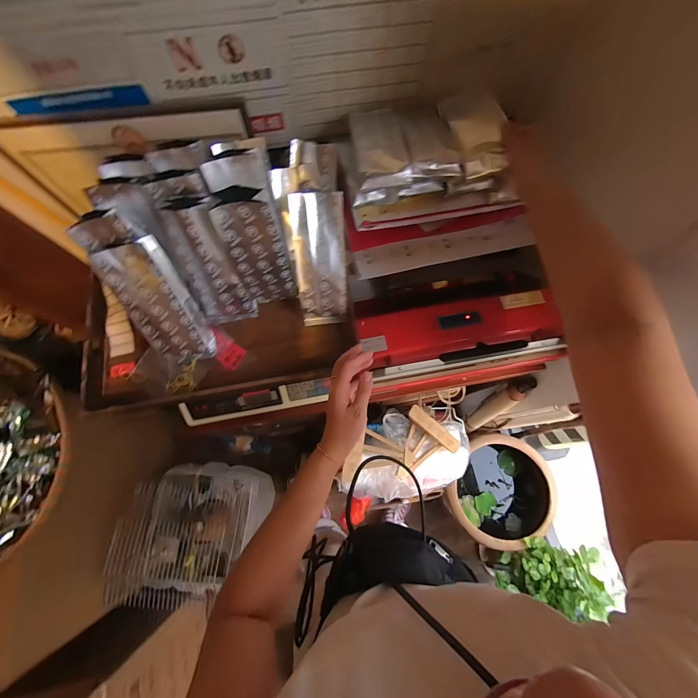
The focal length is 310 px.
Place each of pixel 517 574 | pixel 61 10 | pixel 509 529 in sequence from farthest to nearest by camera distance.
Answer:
pixel 509 529 → pixel 517 574 → pixel 61 10

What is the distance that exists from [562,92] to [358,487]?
3.359 ft

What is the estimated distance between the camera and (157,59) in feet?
1.511

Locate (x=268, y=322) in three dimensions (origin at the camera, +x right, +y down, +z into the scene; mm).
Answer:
(-146, -47, 556)

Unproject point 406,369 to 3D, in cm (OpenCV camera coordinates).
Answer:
(10.7, 3.8, 56.6)

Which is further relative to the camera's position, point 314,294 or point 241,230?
point 314,294

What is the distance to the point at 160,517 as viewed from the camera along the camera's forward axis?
1077 mm

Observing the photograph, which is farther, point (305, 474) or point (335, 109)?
point (335, 109)

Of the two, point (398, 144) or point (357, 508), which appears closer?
point (398, 144)

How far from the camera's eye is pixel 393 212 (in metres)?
0.545

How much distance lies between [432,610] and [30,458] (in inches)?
33.51

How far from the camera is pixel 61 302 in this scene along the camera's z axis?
775 mm

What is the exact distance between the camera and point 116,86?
18.89 inches

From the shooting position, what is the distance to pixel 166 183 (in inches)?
16.47

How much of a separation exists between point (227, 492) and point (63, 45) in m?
1.272

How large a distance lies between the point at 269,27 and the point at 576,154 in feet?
2.224

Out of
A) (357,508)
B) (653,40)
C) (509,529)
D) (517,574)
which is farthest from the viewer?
(509,529)

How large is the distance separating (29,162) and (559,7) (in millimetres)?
940

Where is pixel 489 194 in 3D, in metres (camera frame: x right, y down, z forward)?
(0.244, -0.268, 0.528)

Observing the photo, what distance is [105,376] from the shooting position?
20.55 inches

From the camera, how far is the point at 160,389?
20.35 inches

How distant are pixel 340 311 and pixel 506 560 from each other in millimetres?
1011

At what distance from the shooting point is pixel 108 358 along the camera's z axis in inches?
21.31
